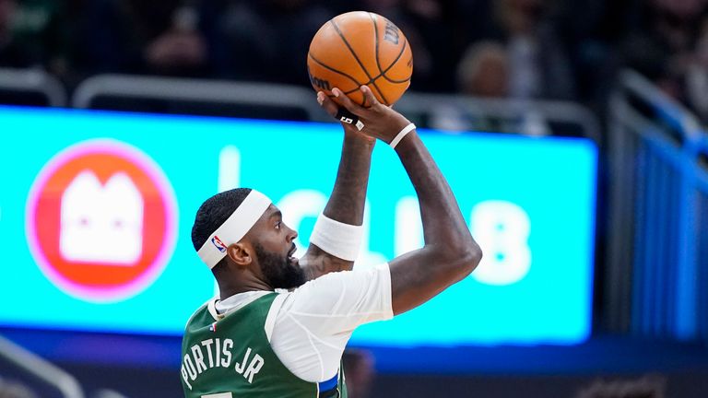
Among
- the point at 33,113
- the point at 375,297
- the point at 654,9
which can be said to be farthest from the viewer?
the point at 654,9

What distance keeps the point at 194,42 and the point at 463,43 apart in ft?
10.3

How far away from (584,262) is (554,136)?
101cm

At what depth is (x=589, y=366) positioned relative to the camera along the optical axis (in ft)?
54.7

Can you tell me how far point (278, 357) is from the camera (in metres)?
7.79

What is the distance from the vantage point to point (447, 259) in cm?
753

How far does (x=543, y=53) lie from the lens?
2052cm

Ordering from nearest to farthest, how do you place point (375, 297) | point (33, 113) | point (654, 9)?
point (375, 297)
point (33, 113)
point (654, 9)

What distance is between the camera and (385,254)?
57.8ft

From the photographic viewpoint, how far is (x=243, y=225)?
820 centimetres

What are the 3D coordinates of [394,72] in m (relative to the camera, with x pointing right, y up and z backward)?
(0.14, 0.45, -8.42)

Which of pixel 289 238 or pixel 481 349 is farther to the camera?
pixel 481 349

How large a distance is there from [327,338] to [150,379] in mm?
8179

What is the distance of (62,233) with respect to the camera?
17000 mm

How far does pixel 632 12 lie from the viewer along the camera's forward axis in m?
22.1

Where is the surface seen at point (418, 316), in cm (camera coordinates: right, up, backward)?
(48, -86, -1761)

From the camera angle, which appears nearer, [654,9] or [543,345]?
[543,345]

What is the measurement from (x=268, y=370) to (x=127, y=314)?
9.40 m

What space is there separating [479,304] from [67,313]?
309 cm

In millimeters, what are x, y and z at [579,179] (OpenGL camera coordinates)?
(1707, 150, -18125)

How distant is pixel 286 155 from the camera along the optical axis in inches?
684

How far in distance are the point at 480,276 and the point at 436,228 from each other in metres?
10.2

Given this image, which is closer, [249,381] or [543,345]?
[249,381]
